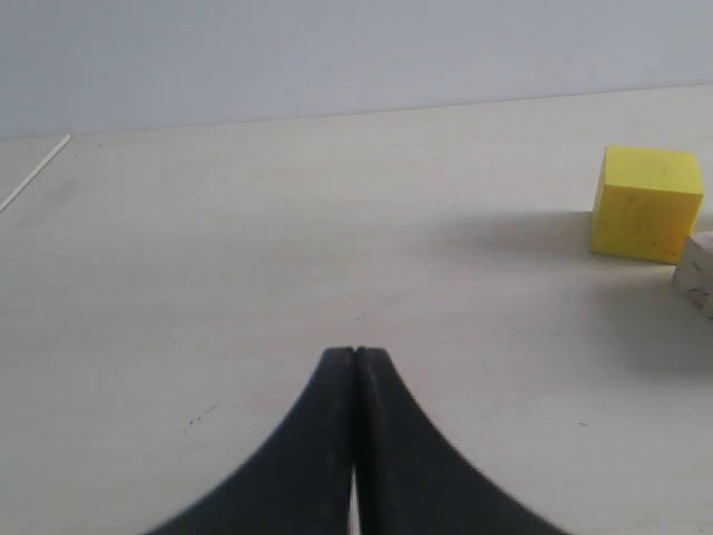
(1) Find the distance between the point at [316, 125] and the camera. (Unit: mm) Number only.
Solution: 644
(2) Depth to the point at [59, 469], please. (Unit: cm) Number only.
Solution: 30.1
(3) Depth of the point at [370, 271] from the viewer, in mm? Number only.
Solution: 417
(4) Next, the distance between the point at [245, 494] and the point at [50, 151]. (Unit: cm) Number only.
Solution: 68.6
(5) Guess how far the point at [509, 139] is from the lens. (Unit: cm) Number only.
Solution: 57.3
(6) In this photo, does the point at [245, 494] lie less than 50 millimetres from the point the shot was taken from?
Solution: No
